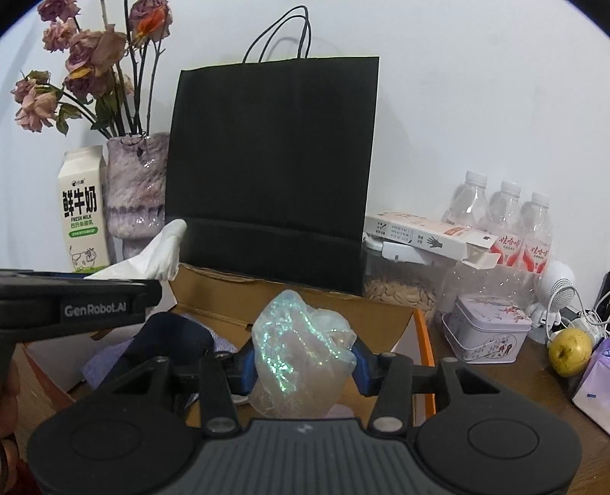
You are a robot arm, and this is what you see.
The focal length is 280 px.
distance camera to pixel column 455, row 117 = 32 cm
depth at pixel column 228, row 154 = 29 cm
camera-nearest of pixel column 346, row 160 and pixel column 541, row 353 = pixel column 346, row 160
pixel column 394, row 204 distance to camera = 39 cm
closer one (pixel column 258, row 328, pixel column 376, row 331) = pixel column 258, row 328
real distance pixel column 394, row 204 to pixel column 541, row 353 = 33 cm
